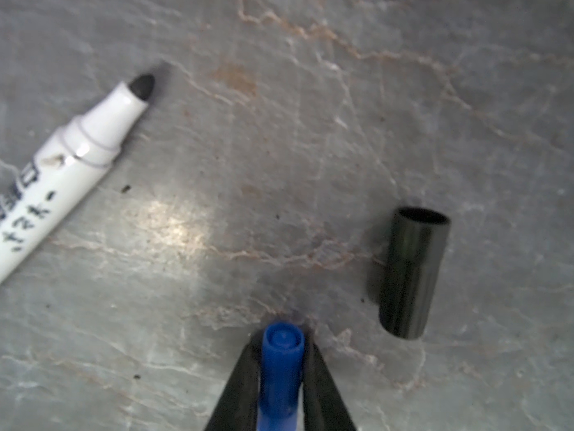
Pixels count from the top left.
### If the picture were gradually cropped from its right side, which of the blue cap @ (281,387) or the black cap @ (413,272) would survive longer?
the blue cap

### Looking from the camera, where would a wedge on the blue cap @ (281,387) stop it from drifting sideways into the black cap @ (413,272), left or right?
right

